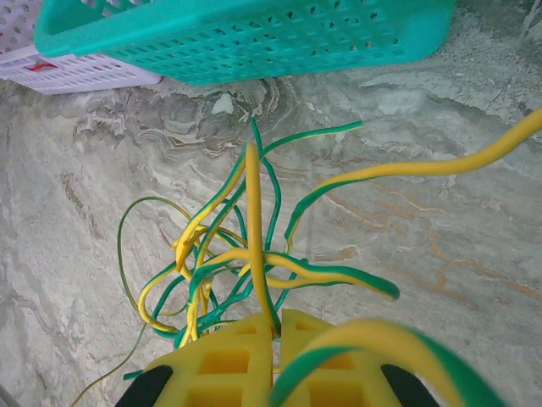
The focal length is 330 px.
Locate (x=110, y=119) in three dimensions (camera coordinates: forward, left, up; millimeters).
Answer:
(340, 167, 87)

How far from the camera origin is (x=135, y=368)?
0.24 meters

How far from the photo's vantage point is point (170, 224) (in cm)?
25.5

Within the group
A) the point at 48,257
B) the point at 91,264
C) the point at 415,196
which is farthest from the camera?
the point at 48,257

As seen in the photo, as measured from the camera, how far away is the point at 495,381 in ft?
0.44

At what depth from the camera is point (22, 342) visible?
325 mm

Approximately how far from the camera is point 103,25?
15.9 centimetres

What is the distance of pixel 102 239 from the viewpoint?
0.30m

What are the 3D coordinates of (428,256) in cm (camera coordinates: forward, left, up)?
(15.8, -7.5, -2.5)

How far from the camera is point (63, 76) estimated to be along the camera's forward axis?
1.099ft

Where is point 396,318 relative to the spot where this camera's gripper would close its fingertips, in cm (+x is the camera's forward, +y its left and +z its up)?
(6.5, -5.9, -2.0)

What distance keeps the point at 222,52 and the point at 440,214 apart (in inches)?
5.83

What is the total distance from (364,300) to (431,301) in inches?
1.23

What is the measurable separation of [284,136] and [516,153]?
0.415ft

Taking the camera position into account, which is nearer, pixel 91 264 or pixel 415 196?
pixel 415 196

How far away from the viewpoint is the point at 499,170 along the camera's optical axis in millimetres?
151

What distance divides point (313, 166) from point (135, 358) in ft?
0.62

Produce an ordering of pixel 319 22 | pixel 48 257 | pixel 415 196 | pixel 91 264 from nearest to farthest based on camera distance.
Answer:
pixel 319 22 → pixel 415 196 → pixel 91 264 → pixel 48 257

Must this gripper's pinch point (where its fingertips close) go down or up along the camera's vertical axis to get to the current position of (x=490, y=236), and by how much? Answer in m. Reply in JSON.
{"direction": "up", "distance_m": 0.021}

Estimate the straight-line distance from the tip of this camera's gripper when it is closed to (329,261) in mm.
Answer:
94

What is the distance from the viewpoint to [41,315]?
1.045 feet

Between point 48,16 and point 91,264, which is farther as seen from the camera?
point 91,264

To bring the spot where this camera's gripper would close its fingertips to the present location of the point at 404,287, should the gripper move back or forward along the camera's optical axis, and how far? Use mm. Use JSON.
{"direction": "forward", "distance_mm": 66}

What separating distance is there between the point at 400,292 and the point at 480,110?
97mm

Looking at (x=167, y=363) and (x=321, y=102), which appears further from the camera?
(x=321, y=102)

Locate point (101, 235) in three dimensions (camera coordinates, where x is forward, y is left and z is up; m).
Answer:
(0.299, 0.156, -0.029)

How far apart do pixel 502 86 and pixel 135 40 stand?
174 mm
